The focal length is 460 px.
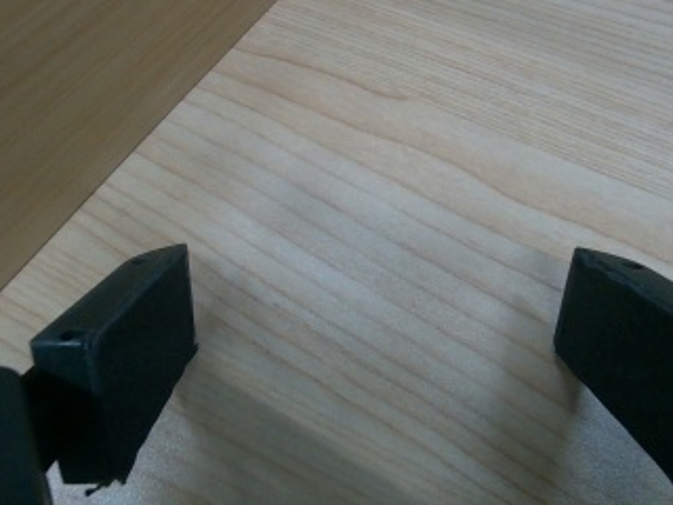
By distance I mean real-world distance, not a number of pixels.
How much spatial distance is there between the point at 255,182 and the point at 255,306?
0.116 ft

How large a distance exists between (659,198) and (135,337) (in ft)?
0.419

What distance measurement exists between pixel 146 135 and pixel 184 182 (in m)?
0.021

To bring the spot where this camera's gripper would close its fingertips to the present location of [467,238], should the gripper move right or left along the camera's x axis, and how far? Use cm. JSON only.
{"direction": "right", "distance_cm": 2.6}

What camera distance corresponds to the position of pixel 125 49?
11.2 centimetres

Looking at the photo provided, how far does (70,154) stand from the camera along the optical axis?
4.31 inches

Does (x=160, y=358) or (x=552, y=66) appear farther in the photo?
(x=552, y=66)

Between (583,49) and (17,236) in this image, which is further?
(583,49)

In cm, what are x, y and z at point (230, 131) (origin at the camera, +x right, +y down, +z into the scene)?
(-3.0, -3.5, 13.0)

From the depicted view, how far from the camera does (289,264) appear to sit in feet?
0.364

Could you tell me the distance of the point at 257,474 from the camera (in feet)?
0.295

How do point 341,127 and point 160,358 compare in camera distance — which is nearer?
point 160,358

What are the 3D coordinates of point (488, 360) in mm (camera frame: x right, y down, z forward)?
(33, 24, 100)

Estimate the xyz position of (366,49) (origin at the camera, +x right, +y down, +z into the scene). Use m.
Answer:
(0.010, -0.065, 0.146)

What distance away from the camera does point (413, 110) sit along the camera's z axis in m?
0.134

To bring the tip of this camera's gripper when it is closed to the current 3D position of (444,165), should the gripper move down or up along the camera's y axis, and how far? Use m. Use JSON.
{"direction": "up", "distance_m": 0.030}

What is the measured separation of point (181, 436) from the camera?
0.305 ft

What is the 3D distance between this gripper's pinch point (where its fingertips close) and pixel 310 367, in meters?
0.026

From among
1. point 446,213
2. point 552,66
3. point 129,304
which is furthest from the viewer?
point 552,66

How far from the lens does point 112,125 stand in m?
0.117

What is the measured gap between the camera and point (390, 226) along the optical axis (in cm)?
11.6

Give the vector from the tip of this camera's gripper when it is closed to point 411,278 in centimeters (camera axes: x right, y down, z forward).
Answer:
(1.1, 0.0, -0.3)

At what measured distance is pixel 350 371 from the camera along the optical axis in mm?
99

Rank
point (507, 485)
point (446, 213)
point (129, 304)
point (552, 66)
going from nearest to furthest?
point (129, 304) → point (507, 485) → point (446, 213) → point (552, 66)

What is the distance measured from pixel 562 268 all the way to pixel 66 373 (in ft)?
0.341

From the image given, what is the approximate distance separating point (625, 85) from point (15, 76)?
0.527ft

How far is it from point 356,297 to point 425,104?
6.5 cm
